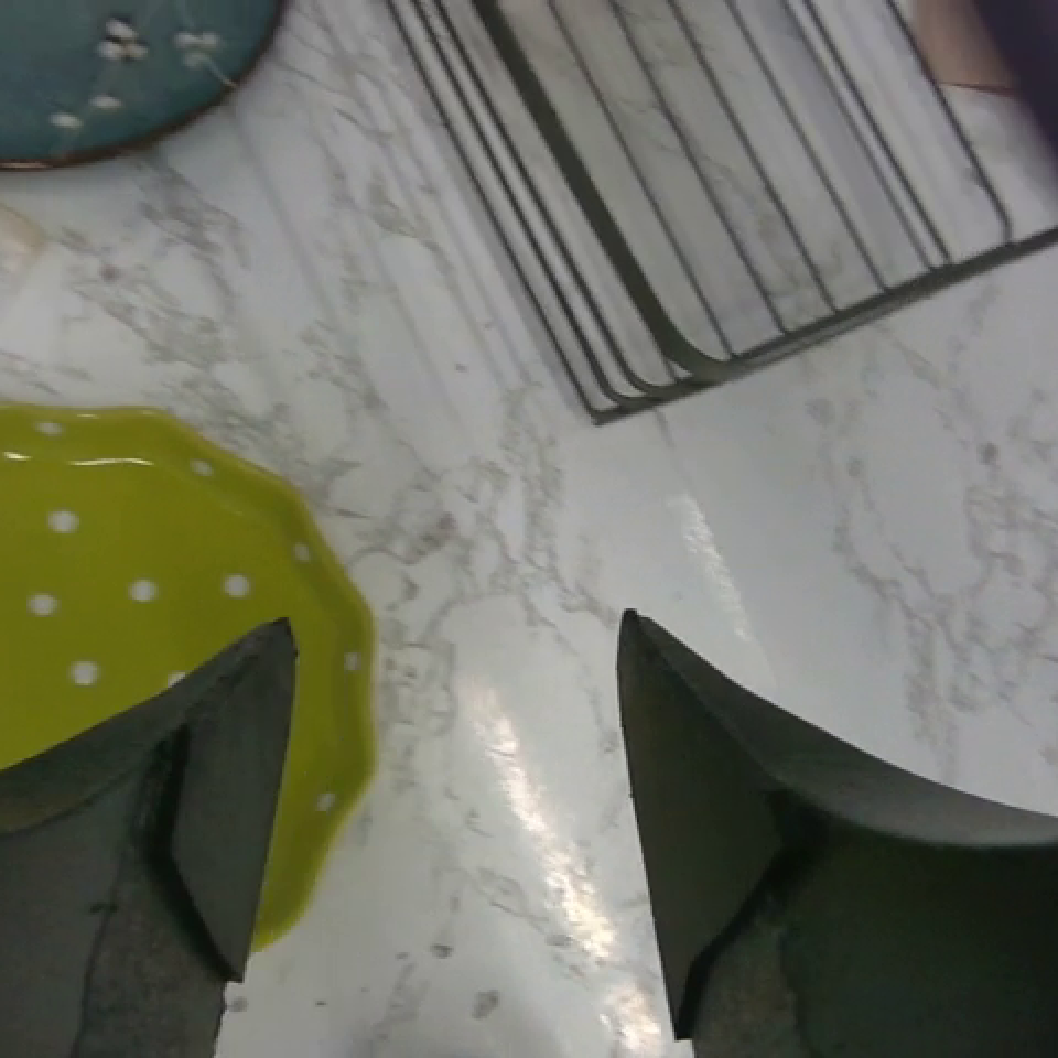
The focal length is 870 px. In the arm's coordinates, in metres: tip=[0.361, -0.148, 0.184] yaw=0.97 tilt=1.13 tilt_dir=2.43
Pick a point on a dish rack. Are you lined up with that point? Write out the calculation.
Dish rack: pixel (715, 199)
Spot straight below the gripper: (355, 690)
Error right in the picture ≈ 0.163 m
Error up in the picture ≈ 0.226 m
Picture right, in the arm's axes = (cos(yaw), sin(yaw)) = (cos(0.97), sin(0.97)) = (0.565, 0.825)
Picture up, in the arm's axes = (-sin(yaw), cos(yaw)) = (-0.825, 0.565)
Move = error right × picture right + error up × picture up = 0.163 × (0.565, 0.825) + 0.226 × (-0.825, 0.565) = (-0.094, 0.262) m
New position = tip + move = (0.361, -0.148) + (-0.094, 0.262) = (0.267, 0.114) m
Distance to move = √((-0.094)² + 0.262²) = 0.278 m
Lined up (within 0.02 m)? 0.278 ≥ 0.02, so no
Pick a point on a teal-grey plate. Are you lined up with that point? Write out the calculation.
Teal-grey plate: pixel (9, 67)
Spot straight below the gripper: (355, 690)
Error right in the picture ≈ -0.131 m
Error up in the picture ≈ 0.219 m
Picture right, in the arm's axes = (cos(yaw), sin(yaw)) = (cos(0.97), sin(0.97)) = (0.565, 0.825)
Picture up, in the arm's axes = (-sin(yaw), cos(yaw)) = (-0.825, 0.565)
Move = error right × picture right + error up × picture up = -0.131 × (0.565, 0.825) + 0.219 × (-0.825, 0.565) = (-0.255, 0.016) m
New position = tip + move = (0.361, -0.148) + (-0.255, 0.016) = (0.106, -0.132) m
Distance to move = √((-0.255)² + 0.016²) = 0.256 m
Lined up (within 0.02 m)? 0.256 ≥ 0.02, so no
